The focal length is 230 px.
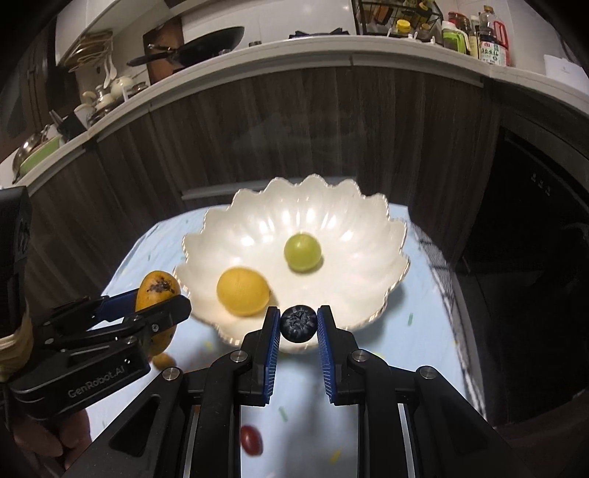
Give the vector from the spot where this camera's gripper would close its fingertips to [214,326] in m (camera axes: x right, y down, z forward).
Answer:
(-0.079, 0.032, 0.067)

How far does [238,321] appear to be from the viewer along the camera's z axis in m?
0.242

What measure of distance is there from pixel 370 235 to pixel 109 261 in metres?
0.997

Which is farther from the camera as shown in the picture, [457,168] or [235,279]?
[457,168]

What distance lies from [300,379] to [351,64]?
0.589 metres

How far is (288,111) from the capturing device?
480 mm

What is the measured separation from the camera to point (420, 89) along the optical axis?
373mm

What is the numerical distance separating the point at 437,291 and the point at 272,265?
222 mm

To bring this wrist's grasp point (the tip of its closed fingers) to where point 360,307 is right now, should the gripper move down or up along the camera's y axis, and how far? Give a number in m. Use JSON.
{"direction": "down", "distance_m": 0.020}

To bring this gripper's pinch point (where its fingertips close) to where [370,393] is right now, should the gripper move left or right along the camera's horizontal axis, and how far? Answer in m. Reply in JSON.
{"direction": "right", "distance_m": 0.021}

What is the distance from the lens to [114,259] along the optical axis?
749 mm

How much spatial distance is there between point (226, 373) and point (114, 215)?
1.035 metres

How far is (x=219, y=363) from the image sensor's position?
7.3 centimetres

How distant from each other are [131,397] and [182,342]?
10.9cm

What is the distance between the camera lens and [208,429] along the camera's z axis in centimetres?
4.4

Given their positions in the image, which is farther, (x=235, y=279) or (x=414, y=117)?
(x=414, y=117)

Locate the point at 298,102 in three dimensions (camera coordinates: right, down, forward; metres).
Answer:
(0.001, -0.363, 0.459)

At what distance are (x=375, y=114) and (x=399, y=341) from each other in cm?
49.6

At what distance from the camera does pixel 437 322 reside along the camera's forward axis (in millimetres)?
211

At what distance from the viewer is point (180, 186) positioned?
26.68 inches

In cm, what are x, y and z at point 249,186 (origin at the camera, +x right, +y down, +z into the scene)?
(-14.4, -19.9, 64.4)

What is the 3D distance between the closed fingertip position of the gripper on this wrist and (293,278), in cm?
16.4

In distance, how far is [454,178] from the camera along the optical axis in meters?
0.513

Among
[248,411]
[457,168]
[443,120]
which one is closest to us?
[248,411]

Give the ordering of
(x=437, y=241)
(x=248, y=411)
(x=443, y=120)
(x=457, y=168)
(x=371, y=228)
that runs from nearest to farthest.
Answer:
1. (x=248, y=411)
2. (x=371, y=228)
3. (x=443, y=120)
4. (x=457, y=168)
5. (x=437, y=241)

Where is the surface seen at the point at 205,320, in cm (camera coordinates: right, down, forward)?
(-8.8, 6.4, 19.8)

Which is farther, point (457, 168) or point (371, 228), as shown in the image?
point (457, 168)
